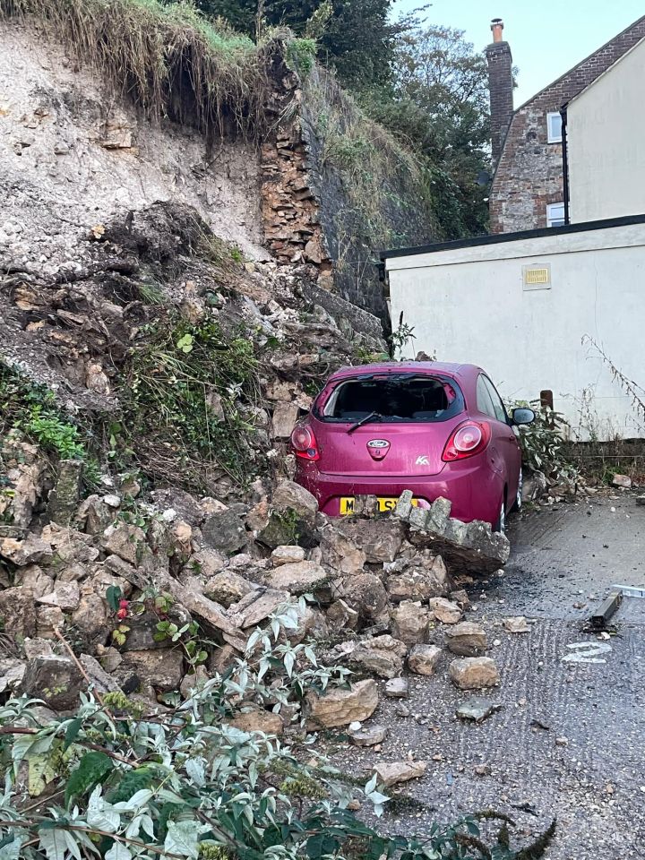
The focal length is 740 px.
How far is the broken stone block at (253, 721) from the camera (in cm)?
364.5
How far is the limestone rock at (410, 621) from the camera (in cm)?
459.4
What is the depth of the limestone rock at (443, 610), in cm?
498.8
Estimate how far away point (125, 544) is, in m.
4.508
